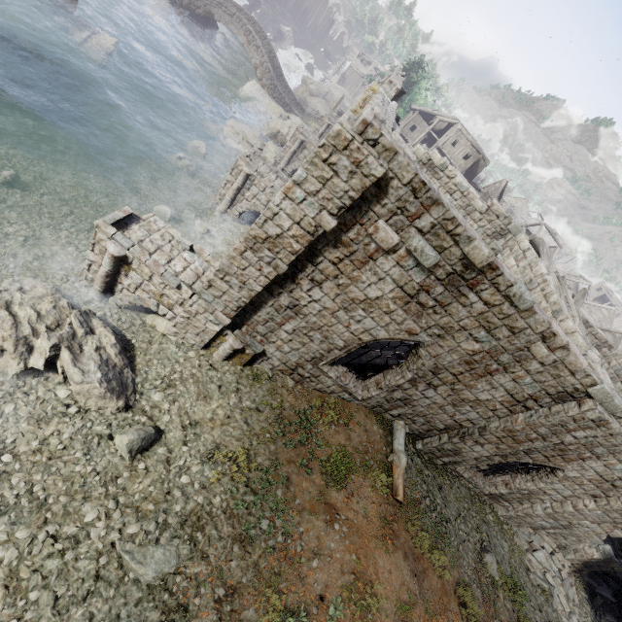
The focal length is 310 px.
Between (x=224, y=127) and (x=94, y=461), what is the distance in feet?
83.2

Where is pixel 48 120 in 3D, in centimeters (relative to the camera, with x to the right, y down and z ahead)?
(-1308, -950, 1548)

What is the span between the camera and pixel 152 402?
9.09 m

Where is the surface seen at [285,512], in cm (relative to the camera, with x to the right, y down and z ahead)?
(-68, 530, 818)

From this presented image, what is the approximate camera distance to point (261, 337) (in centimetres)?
1028

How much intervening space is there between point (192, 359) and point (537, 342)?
10.2m

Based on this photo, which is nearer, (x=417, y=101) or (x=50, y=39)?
(x=50, y=39)

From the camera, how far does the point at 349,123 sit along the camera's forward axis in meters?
6.09

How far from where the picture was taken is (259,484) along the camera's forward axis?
8.50m

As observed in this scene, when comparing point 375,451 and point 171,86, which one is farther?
point 171,86

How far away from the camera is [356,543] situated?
795cm

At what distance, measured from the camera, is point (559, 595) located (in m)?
12.3

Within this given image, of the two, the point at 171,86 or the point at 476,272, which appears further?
the point at 171,86

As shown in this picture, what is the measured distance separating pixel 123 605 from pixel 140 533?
3.94 ft

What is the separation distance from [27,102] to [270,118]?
72.4 ft

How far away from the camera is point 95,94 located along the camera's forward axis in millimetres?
18922

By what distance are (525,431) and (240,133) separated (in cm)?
2648

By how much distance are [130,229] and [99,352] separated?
3.86 meters

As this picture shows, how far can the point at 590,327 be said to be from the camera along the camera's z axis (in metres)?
17.7

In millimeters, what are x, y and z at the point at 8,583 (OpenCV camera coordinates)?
(-5700, 5133, 5855)

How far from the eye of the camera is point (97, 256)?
974cm

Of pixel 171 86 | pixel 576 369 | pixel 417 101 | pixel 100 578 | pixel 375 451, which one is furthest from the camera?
pixel 417 101

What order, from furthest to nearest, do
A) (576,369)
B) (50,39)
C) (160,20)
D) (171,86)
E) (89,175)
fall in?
(160,20), (171,86), (50,39), (89,175), (576,369)
